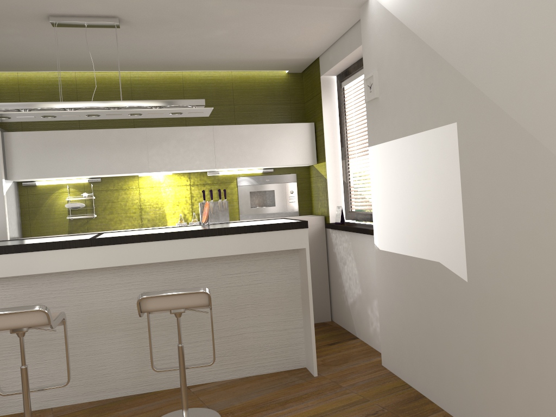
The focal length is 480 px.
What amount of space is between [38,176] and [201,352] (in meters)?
2.29

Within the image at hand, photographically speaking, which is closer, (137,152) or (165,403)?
(165,403)

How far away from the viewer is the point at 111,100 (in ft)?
15.9

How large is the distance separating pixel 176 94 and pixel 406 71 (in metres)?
2.77

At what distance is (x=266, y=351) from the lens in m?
3.62

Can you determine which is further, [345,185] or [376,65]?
[345,185]

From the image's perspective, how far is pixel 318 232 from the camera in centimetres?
492

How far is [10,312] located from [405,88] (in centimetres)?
255

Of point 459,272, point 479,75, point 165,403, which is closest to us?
point 479,75

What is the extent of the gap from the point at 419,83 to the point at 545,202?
1.14 metres

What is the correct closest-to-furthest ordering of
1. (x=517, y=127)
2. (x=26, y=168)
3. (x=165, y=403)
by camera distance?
(x=517, y=127), (x=165, y=403), (x=26, y=168)

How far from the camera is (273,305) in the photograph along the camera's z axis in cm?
362

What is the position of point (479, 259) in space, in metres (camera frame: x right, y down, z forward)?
(1.01, 0.26, 2.43)

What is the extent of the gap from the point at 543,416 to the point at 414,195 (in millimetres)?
1374

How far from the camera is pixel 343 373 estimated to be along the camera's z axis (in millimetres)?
3523

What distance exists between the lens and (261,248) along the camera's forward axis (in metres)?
3.39

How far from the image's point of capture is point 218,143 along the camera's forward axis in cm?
479

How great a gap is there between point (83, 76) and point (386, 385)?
3.97 metres

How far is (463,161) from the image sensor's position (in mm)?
2494

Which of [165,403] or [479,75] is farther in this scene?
[165,403]

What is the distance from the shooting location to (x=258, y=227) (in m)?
3.38

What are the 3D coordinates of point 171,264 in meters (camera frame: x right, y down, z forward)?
(-0.76, 0.40, 3.44)

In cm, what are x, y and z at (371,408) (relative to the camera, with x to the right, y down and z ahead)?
(57, 122, 293)
